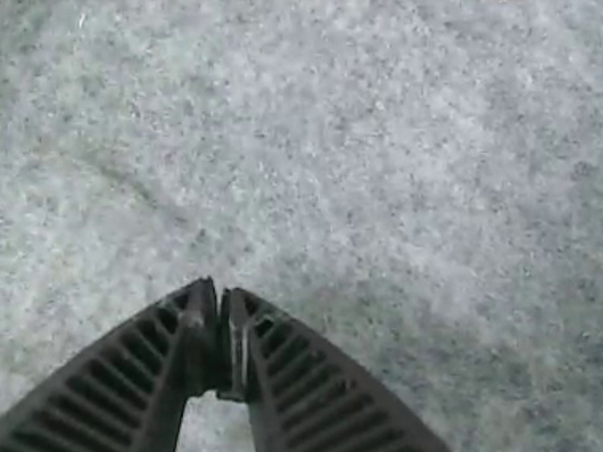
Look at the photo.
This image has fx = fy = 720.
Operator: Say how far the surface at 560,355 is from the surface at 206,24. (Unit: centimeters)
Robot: 11.3
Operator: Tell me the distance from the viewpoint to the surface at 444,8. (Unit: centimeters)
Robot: 18.3
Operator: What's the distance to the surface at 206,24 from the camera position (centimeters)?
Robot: 17.5
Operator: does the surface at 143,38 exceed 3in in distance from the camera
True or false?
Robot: true
